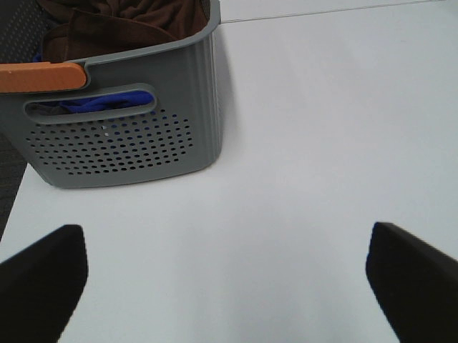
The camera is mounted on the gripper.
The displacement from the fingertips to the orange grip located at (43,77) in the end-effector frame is 15 cm to the left, 3 cm up and 20 cm forward.
